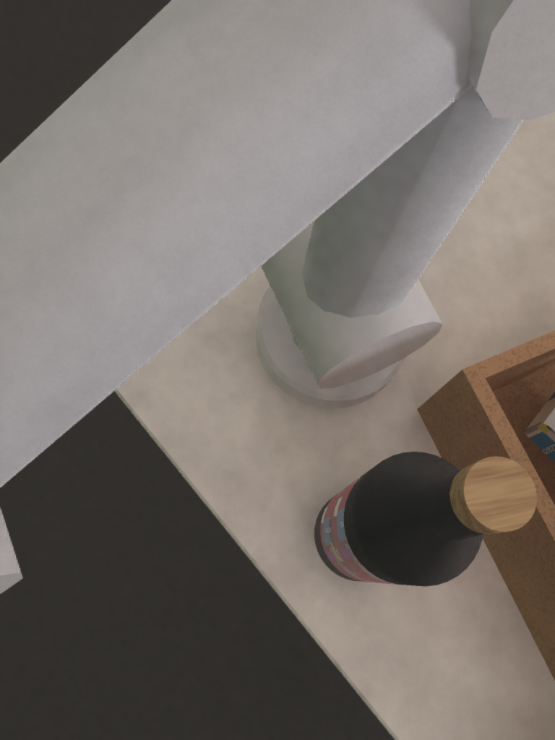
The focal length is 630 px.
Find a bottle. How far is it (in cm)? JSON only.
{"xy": [420, 517], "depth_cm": 30.8}
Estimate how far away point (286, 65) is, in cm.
16.9
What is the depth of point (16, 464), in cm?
22.0
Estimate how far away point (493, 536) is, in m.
0.522
